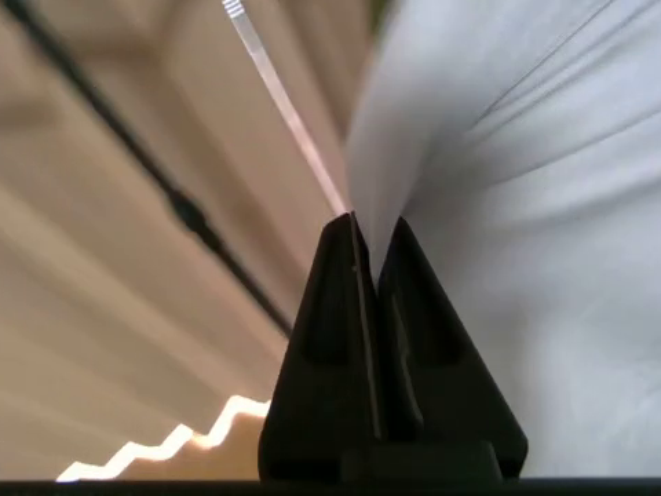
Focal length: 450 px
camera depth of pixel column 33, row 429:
109.6 cm
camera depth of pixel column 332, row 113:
65.3 cm
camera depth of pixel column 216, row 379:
118.7 cm
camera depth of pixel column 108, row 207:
72.9 cm
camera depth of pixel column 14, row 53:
55.3 cm
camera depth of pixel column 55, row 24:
50.7 cm
